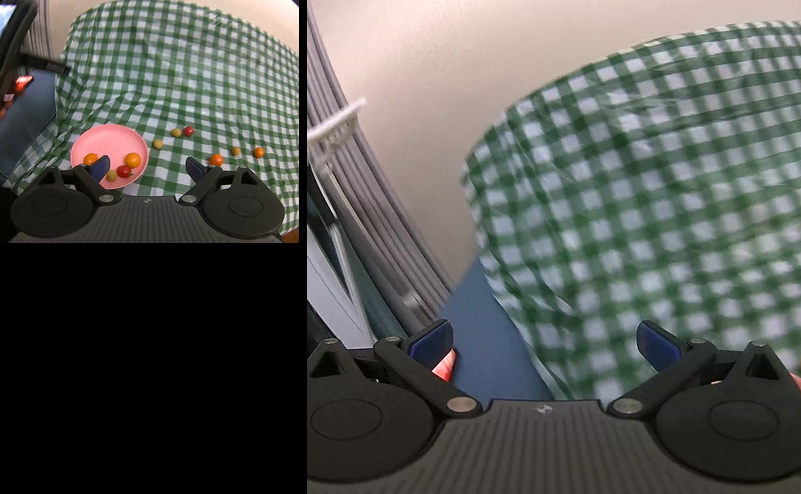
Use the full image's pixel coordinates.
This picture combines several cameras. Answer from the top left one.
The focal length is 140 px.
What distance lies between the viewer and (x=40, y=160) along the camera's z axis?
0.914ft

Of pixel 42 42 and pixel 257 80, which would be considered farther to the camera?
pixel 42 42

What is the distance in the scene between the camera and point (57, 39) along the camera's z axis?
0.702 metres

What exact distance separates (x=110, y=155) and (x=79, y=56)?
0.446m

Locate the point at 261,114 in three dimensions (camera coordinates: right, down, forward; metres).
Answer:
(0.492, -0.046, 0.457)

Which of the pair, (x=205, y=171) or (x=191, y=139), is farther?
(x=191, y=139)

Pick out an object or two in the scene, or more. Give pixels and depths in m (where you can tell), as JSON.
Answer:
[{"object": "lit phone", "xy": [22, 82]}, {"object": "pink plate", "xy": [104, 134], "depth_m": 0.389}, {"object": "blue cushion", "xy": [26, 116]}, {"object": "red tomato", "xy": [123, 171], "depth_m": 0.298}, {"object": "green checked tablecloth", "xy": [187, 74], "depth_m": 0.535}]

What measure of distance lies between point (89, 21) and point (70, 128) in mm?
494

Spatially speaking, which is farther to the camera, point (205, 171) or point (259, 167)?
point (259, 167)

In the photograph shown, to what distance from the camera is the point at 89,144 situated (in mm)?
359

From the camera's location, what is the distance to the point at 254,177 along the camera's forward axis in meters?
0.067

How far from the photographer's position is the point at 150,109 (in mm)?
499

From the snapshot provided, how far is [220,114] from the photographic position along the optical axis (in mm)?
499

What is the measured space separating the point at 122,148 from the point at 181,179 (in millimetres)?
172

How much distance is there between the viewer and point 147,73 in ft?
1.809

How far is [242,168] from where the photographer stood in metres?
0.081

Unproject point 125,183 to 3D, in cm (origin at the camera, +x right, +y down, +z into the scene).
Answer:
(-5.0, 12.7, 28.0)

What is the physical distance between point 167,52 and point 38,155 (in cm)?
58.8
